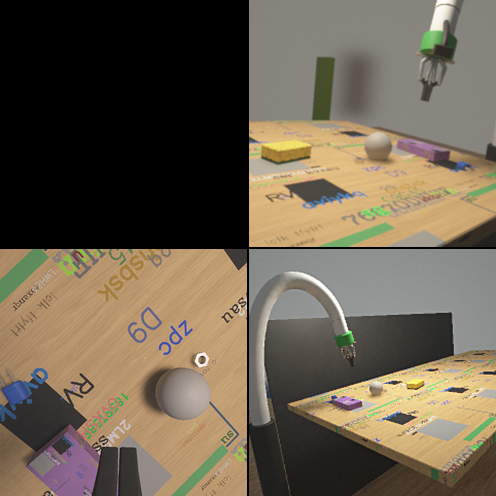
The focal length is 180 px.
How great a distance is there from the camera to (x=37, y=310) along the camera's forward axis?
226 mm

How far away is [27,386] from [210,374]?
258mm

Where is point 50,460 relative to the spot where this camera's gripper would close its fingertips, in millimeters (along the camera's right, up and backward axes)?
(-89, -63, -125)

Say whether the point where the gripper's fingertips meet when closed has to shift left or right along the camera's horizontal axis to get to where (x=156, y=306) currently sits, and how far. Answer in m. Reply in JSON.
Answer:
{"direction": "right", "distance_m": 0.048}

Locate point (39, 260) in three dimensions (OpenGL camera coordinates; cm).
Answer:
(-10.3, 13.7, -22.0)

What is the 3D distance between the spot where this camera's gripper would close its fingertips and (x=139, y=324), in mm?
187

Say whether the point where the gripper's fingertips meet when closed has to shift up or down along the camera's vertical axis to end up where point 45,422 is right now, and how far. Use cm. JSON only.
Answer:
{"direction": "down", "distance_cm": 2.0}

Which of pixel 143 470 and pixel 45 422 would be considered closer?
pixel 45 422

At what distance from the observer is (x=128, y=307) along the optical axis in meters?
0.242

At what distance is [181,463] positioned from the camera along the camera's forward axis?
282 millimetres

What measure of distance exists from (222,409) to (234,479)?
0.126 m

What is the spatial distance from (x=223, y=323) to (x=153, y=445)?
0.208m

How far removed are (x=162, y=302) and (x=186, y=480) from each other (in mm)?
274

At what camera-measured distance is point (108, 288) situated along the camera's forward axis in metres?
0.236

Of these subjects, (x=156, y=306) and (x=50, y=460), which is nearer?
(x=50, y=460)

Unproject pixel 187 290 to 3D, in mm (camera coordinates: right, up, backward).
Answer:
(90, 115, -252)

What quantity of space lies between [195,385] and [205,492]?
0.690 ft

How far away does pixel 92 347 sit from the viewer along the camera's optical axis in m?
0.241

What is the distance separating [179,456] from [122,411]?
0.387 ft

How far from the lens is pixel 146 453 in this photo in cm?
27.1

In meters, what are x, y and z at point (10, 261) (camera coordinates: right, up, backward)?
(-0.135, 0.133, -0.216)

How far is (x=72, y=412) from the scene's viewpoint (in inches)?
9.75

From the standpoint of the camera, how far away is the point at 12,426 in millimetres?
238

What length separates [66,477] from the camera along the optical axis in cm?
23.1
